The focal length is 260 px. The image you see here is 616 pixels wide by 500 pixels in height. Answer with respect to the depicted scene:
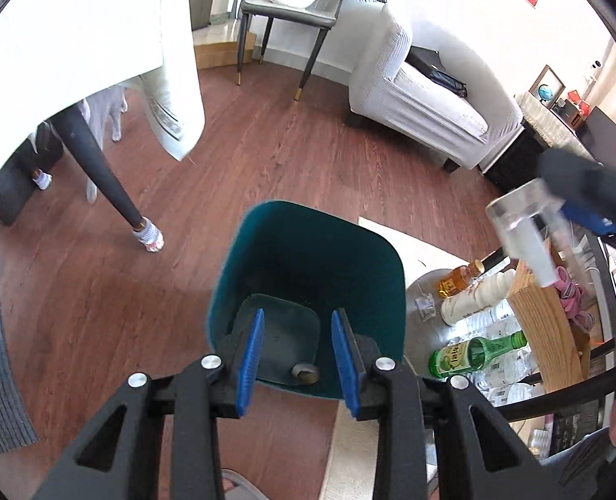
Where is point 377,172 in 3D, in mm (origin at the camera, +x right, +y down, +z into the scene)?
(265, -293, 907)

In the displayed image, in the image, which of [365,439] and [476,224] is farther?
[476,224]

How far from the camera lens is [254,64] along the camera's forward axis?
116.9 centimetres

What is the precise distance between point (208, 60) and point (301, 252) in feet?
4.190

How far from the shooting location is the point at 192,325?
1.521ft

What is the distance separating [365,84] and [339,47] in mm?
605

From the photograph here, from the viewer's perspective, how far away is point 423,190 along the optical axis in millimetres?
950

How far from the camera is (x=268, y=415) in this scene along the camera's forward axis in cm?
41.8

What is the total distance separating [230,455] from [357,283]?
16.35 inches

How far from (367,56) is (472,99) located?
56.9 cm

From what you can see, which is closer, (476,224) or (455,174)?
(476,224)

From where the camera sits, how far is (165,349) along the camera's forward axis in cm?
42.0

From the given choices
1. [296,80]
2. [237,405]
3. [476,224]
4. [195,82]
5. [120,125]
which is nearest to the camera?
[237,405]

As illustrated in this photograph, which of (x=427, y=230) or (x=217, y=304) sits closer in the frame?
(x=217, y=304)

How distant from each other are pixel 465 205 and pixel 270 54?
1378mm

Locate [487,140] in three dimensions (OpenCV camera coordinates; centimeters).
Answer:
(79.5, -48.0, 83.8)

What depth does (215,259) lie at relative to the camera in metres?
0.552

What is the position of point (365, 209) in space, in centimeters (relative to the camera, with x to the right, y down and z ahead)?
(18.2, -12.8, 77.9)

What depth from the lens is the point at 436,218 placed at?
0.886m

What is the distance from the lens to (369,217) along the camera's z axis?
765 mm

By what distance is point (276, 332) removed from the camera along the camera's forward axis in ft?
1.648

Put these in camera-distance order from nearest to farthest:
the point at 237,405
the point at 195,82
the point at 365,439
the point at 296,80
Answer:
the point at 237,405 → the point at 195,82 → the point at 365,439 → the point at 296,80

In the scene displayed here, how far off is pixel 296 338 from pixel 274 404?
14.7 centimetres
